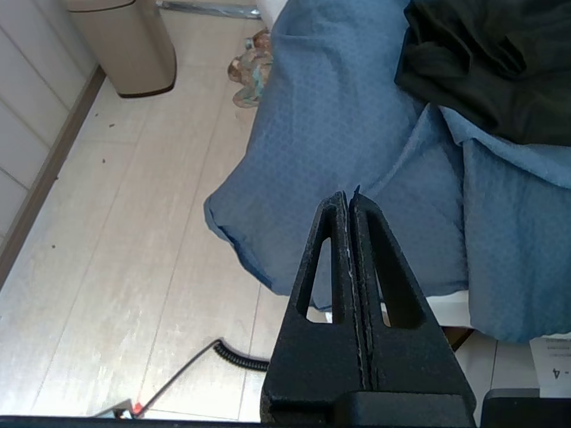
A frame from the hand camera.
What's the distance from my viewpoint to the point at (510, 283) (metres)?

In this image, the depth of the point at (510, 283) is roughly 0.328 m.

Depth of the point at (442, 293) from the viewer (metres)?

Looking through the camera, the point at (442, 293) is about 0.405 m away.

the point at (179, 116) further than 0.67 m from cam
Yes or no?

yes

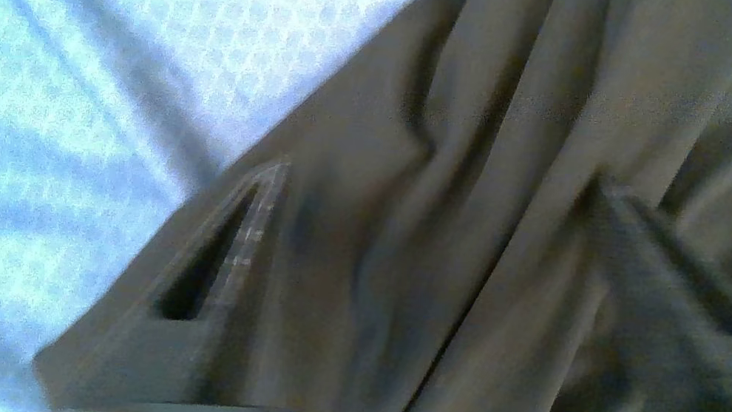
What's the distance from my viewpoint to the point at (393, 356) (metres)?

In this image, the depth of the point at (393, 356) is roughly 0.131 m.

Depth of the point at (445, 167) from the viewer (metres)?

Looking through the camera, the point at (445, 167) is about 0.125 m away.

the point at (293, 319) further than 0.17 m from cam
Yes or no?

no

